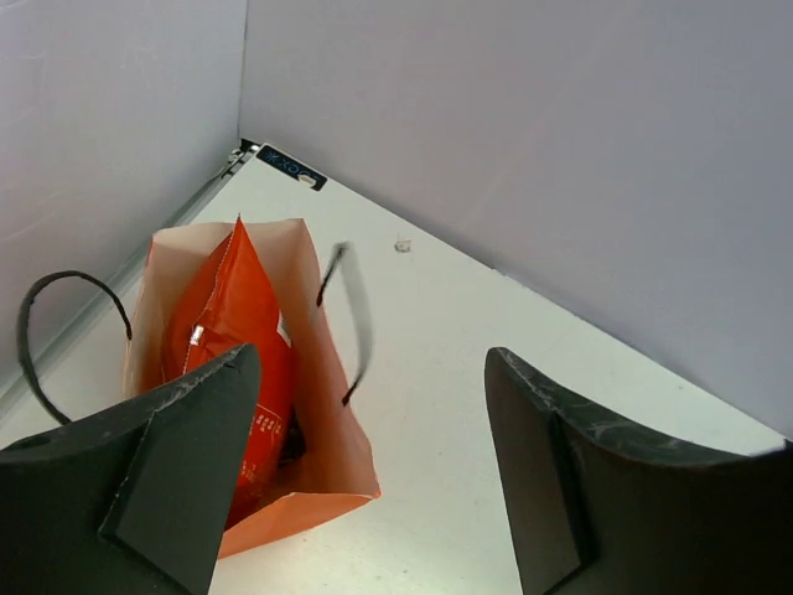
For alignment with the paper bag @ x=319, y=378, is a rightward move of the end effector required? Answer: No.
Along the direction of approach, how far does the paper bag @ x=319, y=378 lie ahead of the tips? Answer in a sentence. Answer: Along the gripper's pointing direction, the paper bag @ x=319, y=378 lies ahead of the fingertips by 111 mm.
